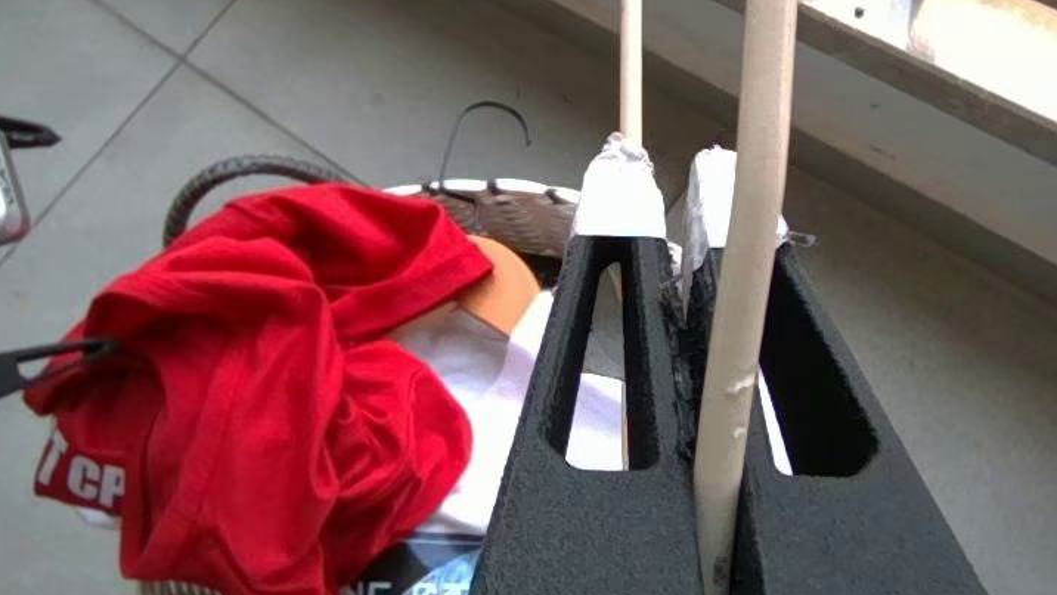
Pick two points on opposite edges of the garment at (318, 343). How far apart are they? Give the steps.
Physical size ~ 22.4 cm
Endpoints: (121, 569), (437, 207)
Size in pixels = sqrt((437 - 121)**2 + (569 - 207)**2) = 481 px
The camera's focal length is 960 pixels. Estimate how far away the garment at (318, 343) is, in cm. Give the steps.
Depth = focal length * physical size / size in pixels = 960 * 22.4 / 481 = 44.7 cm
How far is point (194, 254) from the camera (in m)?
0.443
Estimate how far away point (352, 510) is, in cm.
43.1
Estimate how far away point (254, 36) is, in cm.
110.4
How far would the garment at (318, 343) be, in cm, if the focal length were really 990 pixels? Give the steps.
Depth = focal length * physical size / size in pixels = 990 * 22.4 / 481 = 46.1 cm
